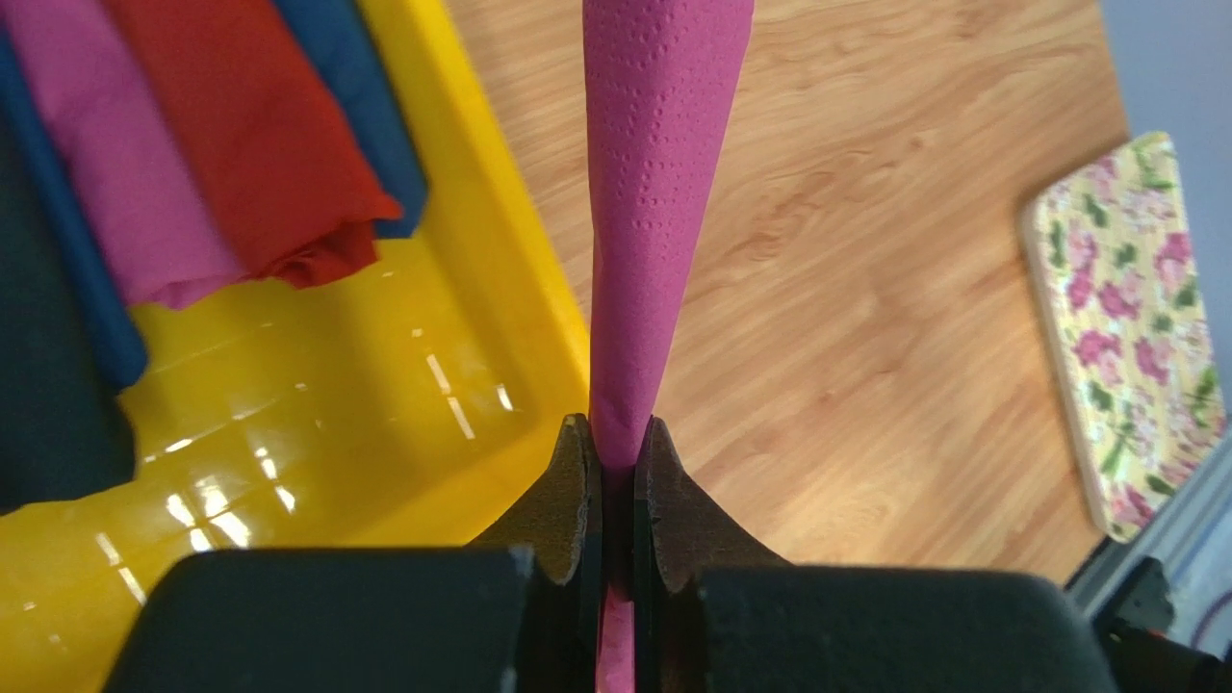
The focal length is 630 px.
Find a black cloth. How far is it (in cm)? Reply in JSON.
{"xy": [65, 431], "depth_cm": 18.1}
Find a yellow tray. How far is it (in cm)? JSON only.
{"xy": [348, 407], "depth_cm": 25.4}
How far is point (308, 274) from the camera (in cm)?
20.3
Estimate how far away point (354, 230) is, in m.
0.217
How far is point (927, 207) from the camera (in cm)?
41.3
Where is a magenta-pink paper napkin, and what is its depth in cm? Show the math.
Pixel: (173, 263)
Opposite edges: (66, 166), (162, 118)
Size in pixels = sqrt((162 - 66)^2 + (166 - 118)^2) = 107 px
Physical size: about 3.6 cm
Distance = focal length * physical size / size in pixels = 630 * 3.6 / 107 = 21.2 cm
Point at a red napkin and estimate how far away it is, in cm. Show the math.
Pixel: (293, 193)
Opposite edges: (188, 161), (321, 80)
Size in pixels = sqrt((321 - 188)^2 + (161 - 80)^2) = 156 px
Physical size: about 5.1 cm
Distance = focal length * physical size / size in pixels = 630 * 5.1 / 156 = 20.6 cm
